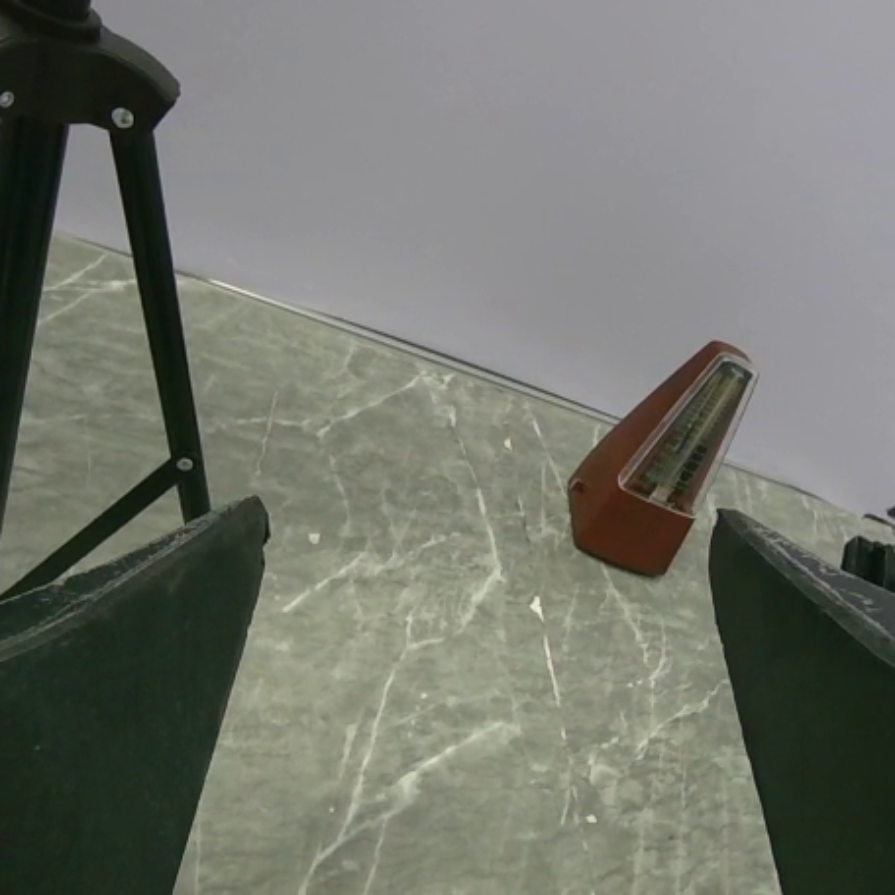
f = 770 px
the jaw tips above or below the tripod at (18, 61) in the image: below
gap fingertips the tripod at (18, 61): 18.3 centimetres
